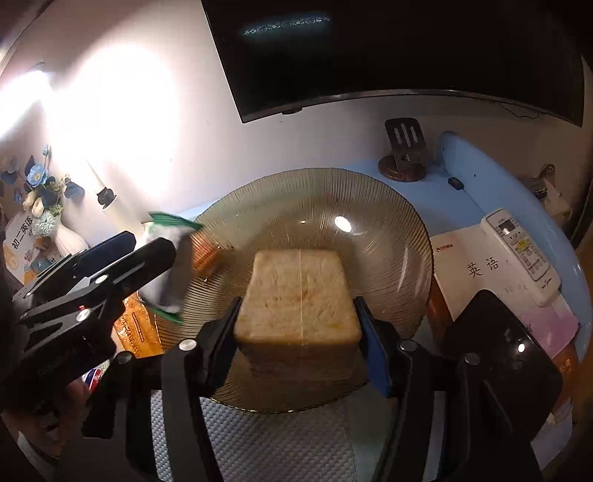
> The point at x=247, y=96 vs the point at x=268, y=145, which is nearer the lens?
The closer one is the point at x=247, y=96.
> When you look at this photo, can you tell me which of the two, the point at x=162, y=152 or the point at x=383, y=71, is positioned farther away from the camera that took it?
The point at x=162, y=152 lies farther out.
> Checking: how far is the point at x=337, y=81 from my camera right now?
That's 8.3 inches.
